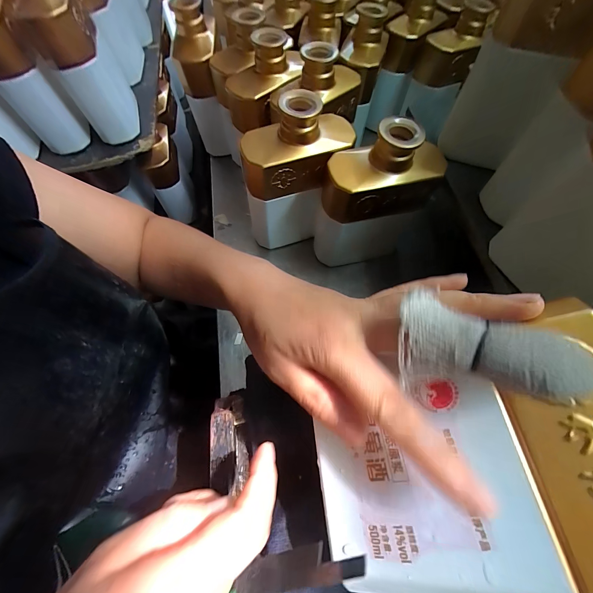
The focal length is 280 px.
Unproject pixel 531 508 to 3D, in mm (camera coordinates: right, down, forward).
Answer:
(87, 78, 104)

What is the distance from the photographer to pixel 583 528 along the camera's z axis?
96 mm

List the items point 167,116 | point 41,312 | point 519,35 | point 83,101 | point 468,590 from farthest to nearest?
point 167,116 → point 83,101 → point 519,35 → point 41,312 → point 468,590

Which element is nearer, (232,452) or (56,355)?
(56,355)

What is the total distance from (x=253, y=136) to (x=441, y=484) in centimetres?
29.0

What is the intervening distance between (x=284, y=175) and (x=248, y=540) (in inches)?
10.47

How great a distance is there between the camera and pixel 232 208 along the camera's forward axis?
1.345ft

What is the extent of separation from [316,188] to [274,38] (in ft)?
0.472

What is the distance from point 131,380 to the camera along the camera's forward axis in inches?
8.66

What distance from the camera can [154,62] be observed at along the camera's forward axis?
481mm

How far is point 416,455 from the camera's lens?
0.108m

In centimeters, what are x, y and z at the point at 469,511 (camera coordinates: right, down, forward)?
(6.0, 7.5, 9.8)

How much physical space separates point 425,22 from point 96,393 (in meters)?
0.512

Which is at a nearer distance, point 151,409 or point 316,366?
point 316,366

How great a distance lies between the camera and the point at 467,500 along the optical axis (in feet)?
0.323

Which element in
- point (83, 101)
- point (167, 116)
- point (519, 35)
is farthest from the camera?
point (167, 116)

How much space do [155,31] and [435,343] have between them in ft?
2.434

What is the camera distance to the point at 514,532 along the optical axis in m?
0.104

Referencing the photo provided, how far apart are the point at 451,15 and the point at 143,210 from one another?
442mm

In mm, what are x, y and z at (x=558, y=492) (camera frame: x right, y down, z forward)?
(95, 71, 101)

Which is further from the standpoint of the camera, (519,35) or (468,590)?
(519,35)

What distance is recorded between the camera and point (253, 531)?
0.395 ft

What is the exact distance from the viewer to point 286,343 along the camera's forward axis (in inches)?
5.82
